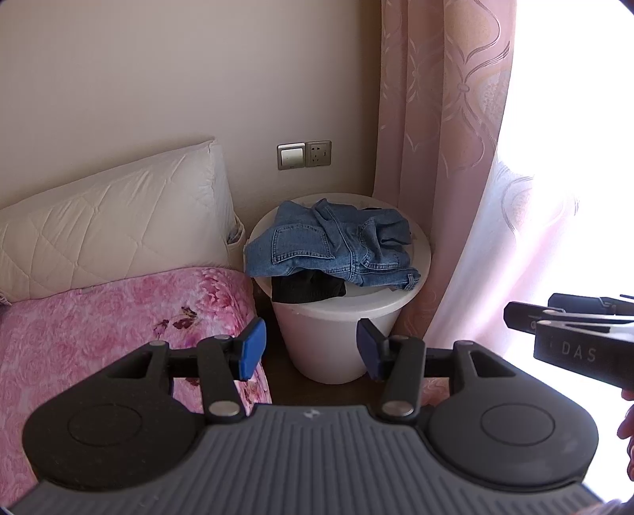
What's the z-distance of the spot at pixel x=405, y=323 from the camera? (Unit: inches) 37.6
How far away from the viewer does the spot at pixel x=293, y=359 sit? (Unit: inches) 39.8
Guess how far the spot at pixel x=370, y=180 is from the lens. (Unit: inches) 40.4
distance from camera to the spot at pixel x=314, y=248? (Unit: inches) 24.5
